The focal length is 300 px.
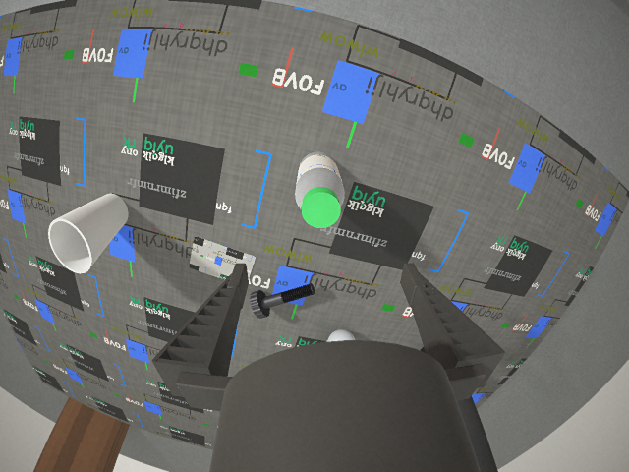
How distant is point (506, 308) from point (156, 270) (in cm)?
57.9

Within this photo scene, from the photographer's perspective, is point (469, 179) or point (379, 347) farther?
point (469, 179)

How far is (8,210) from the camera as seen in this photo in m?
0.334

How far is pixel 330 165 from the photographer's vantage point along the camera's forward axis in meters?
0.273

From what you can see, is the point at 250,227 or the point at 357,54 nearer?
the point at 357,54

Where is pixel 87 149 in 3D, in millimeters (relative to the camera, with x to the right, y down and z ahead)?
(-302, -115, 301)

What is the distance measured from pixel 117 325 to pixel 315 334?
1.221 ft

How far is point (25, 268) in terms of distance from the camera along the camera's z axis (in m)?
0.395

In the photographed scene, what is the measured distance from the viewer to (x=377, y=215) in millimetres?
352

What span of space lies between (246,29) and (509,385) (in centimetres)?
256.2

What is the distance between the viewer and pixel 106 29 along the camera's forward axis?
23.0cm

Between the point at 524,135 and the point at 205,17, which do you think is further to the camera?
the point at 524,135

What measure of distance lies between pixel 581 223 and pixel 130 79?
2.285ft

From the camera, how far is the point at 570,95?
79.8cm

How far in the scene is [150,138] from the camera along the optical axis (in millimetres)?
301

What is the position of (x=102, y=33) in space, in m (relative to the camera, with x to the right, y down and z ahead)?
(-0.256, -0.245, 0.232)

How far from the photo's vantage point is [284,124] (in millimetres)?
301
